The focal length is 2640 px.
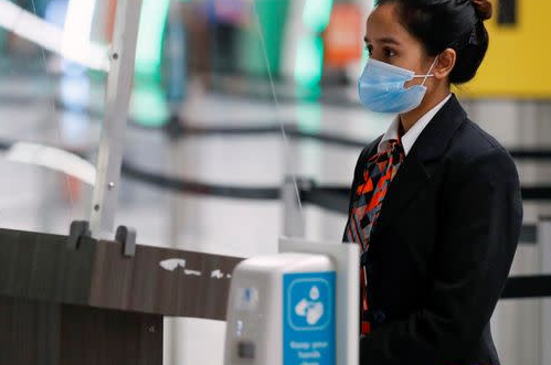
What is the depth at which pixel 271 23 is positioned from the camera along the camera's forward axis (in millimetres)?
31281

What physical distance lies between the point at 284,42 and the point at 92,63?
87.0 ft

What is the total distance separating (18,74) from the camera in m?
5.51

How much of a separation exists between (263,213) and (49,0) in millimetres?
15577

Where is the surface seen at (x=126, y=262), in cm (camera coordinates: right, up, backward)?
(-24, -13, -417)

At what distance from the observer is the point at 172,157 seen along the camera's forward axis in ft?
39.5

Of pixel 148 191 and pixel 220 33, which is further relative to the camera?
pixel 220 33

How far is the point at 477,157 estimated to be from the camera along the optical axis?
4.21 meters

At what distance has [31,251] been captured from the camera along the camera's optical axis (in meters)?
4.40

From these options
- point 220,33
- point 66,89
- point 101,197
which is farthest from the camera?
point 220,33

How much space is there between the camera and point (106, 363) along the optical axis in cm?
447

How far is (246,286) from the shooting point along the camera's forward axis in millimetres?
3827

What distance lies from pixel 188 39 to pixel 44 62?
5146mm

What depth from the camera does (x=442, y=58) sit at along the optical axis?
4.40 m

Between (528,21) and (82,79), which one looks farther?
(528,21)

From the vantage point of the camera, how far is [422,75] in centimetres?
438

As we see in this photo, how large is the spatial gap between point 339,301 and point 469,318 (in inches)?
14.1

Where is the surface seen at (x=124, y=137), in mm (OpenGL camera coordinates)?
(-251, 75, -4386)

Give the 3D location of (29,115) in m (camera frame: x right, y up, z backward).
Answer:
(-0.52, 0.14, -5.59)

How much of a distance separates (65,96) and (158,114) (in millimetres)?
3779

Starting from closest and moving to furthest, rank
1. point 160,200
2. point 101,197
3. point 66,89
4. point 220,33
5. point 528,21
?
1. point 101,197
2. point 66,89
3. point 528,21
4. point 160,200
5. point 220,33

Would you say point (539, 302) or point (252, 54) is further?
point (252, 54)

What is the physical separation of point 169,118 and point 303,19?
1950 cm
